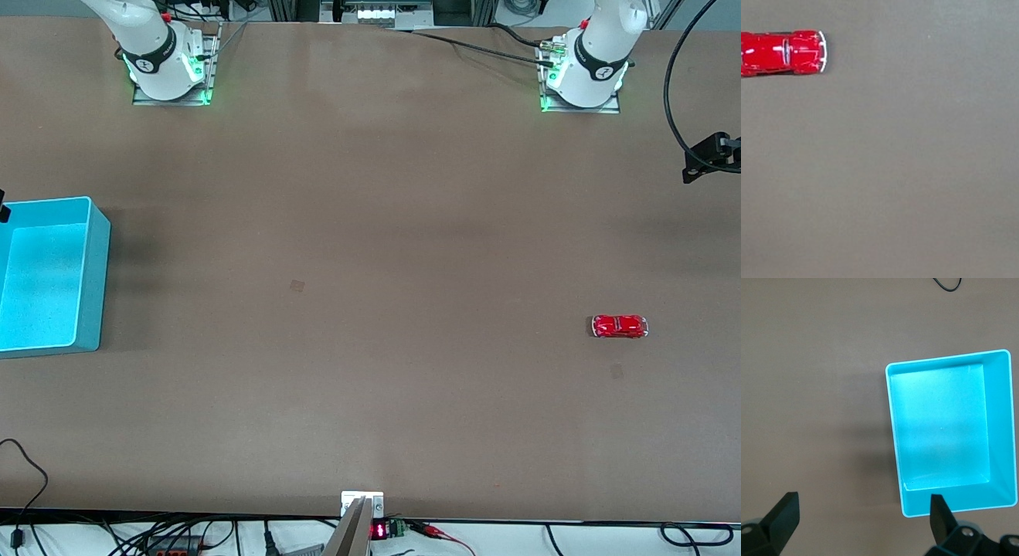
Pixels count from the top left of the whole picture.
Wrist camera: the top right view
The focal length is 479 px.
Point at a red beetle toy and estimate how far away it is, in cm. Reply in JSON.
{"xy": [771, 52], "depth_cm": 49.9}
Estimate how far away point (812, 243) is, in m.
0.574
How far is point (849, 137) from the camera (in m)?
0.547
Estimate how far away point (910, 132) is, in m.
0.547
